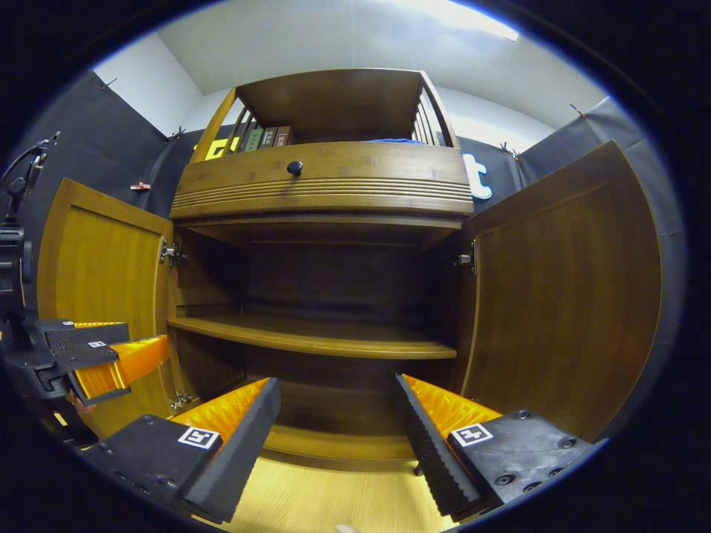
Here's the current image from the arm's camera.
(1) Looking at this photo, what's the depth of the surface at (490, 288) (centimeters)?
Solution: 27.8
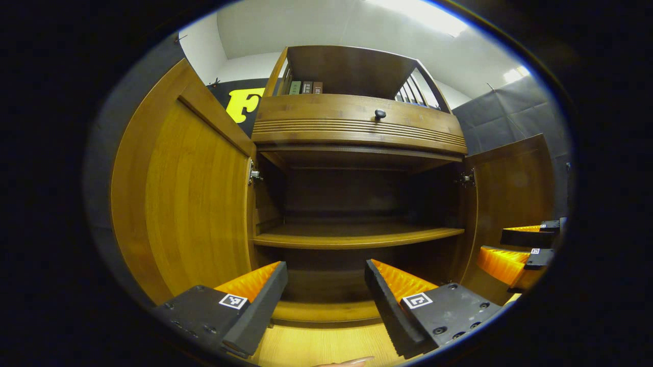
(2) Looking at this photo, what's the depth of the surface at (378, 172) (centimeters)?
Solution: 66.7
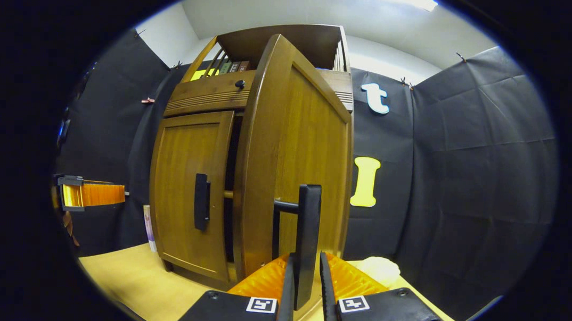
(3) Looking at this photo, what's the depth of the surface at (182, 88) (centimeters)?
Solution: 45.9
